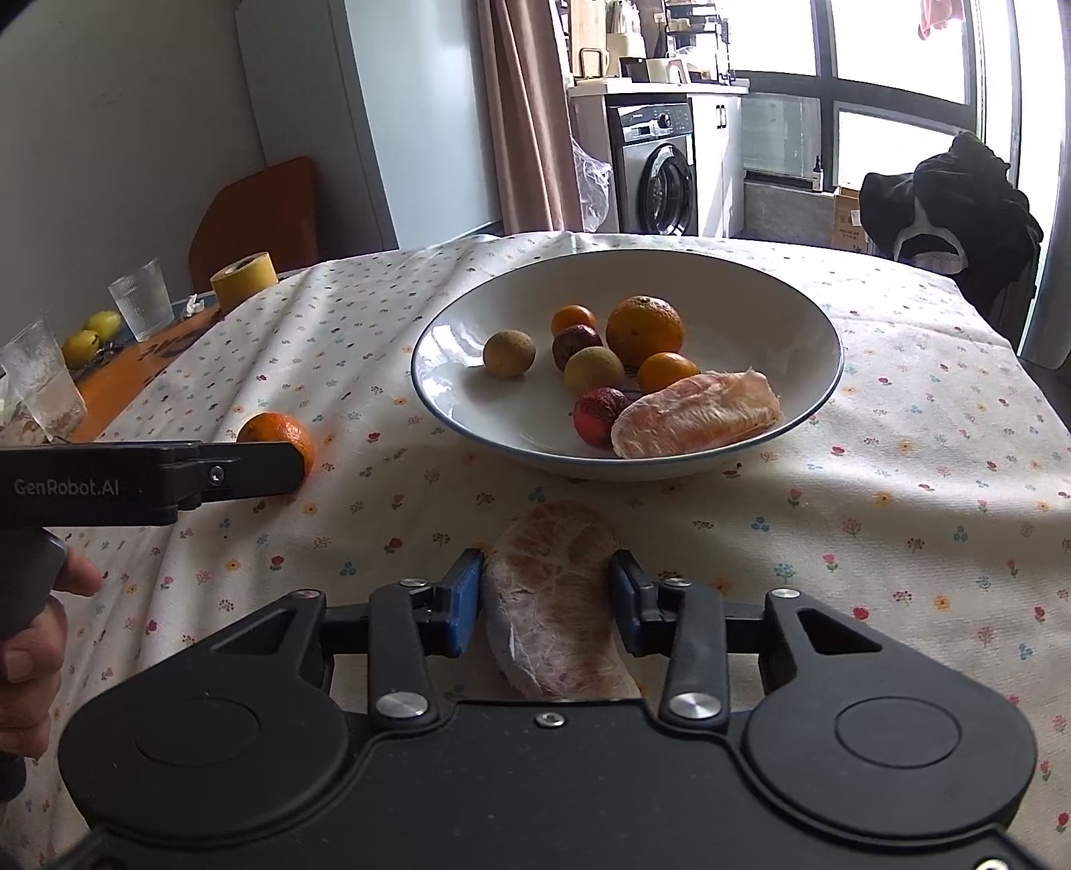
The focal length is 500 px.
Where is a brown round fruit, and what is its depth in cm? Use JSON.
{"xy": [511, 349], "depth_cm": 25.4}
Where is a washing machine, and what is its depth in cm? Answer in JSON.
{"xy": [652, 143], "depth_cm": 153.7}
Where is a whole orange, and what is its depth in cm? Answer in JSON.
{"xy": [266, 427], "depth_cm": 21.3}
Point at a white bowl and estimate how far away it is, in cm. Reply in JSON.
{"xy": [742, 318], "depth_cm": 26.1}
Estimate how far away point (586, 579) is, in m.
0.127
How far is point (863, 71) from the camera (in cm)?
157.5
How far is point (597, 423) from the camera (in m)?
0.205
